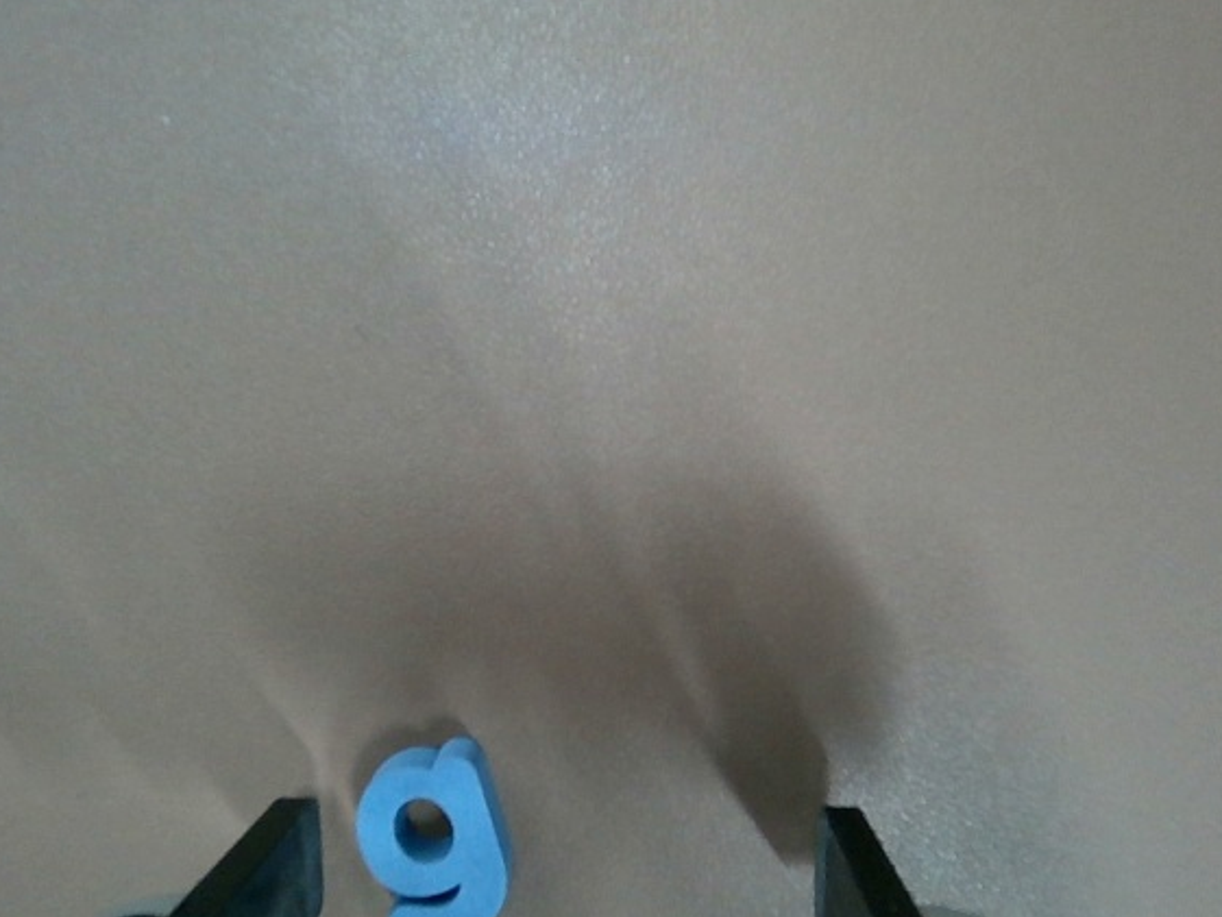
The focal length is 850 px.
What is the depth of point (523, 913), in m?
0.16
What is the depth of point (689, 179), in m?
0.14
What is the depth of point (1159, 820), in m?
0.15
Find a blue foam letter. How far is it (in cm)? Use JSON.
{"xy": [449, 881], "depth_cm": 14.6}
